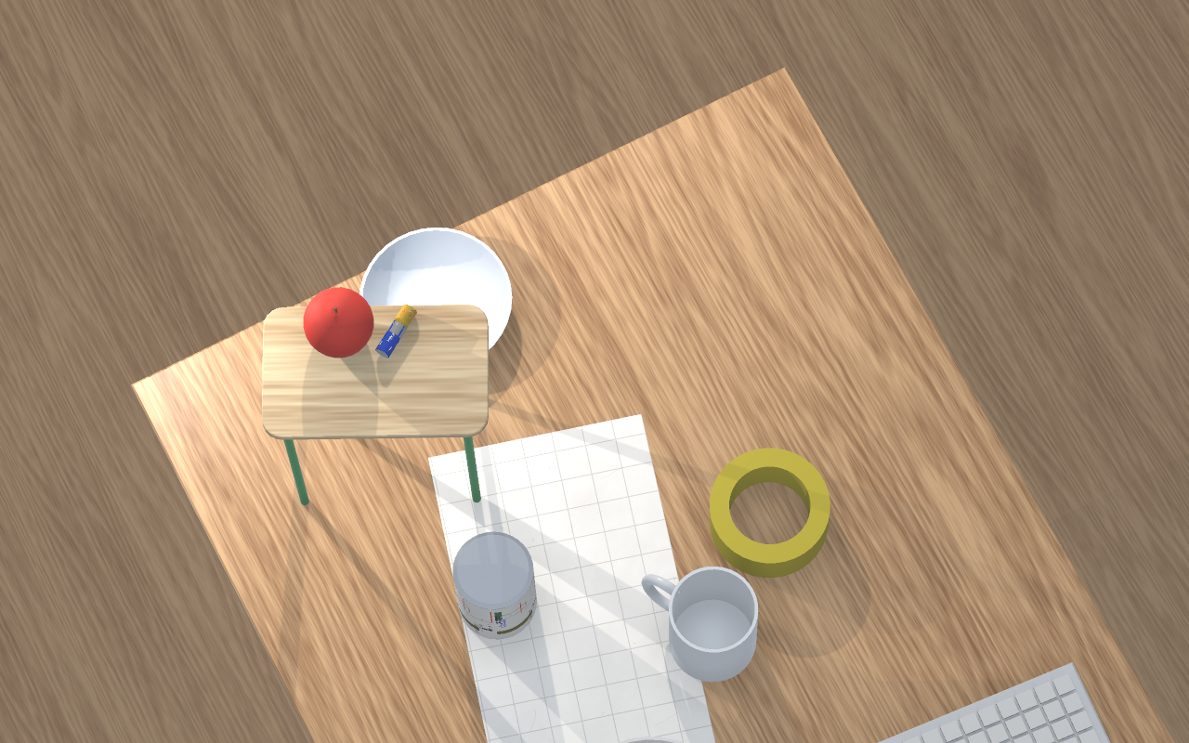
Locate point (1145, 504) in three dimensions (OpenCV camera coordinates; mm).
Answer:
(644, 156, 5094)

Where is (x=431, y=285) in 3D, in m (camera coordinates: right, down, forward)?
(-0.157, -0.083, 4.191)

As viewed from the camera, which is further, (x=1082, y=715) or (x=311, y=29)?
(x=311, y=29)

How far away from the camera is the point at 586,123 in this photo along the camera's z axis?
526.3 cm

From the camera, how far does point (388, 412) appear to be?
3.910 m

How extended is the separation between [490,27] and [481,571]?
1452 millimetres

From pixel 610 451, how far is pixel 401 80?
1.252 meters

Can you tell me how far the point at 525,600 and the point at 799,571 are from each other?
27.4 centimetres

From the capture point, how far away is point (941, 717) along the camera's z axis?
403.3 centimetres

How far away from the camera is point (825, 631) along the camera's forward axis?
160.46 inches

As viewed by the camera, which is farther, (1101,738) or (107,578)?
(107,578)

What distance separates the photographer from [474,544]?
157.25 inches

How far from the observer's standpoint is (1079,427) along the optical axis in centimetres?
512.6

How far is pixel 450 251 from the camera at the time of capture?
13.744 ft

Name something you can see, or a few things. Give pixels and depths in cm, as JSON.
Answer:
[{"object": "battery", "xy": [396, 331], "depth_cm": 392.0}]

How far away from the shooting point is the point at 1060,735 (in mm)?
4022

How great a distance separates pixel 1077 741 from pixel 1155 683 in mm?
1021
